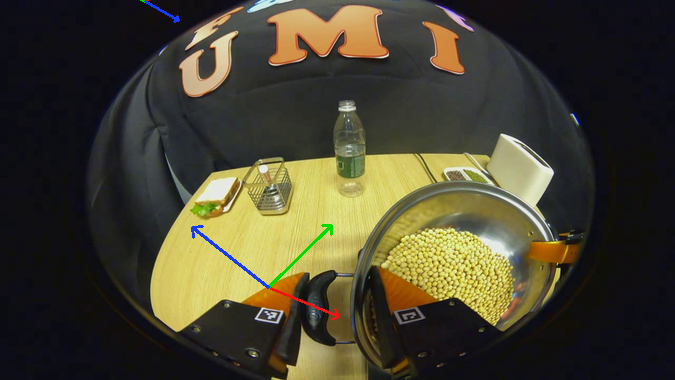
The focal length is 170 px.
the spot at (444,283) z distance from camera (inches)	5.1
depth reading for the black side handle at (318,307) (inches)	3.5
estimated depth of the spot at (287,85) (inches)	16.6
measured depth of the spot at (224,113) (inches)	18.8
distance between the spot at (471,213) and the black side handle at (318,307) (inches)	8.7
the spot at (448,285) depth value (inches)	4.9
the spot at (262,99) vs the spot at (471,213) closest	spot at (471,213)
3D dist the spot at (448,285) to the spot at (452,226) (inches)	3.6
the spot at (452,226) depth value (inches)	7.3
